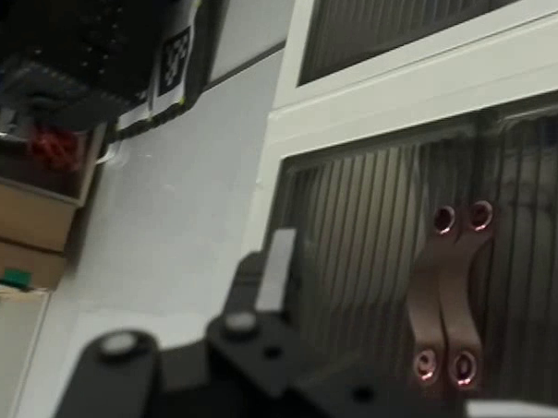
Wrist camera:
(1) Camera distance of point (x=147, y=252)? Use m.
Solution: 1.93 m
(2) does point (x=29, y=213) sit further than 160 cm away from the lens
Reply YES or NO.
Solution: YES
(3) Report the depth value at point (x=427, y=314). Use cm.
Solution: 34 cm
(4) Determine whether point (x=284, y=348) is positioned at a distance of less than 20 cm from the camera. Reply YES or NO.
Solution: YES
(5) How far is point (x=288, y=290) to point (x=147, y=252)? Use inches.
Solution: 72 in
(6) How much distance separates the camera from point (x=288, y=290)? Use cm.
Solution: 13 cm
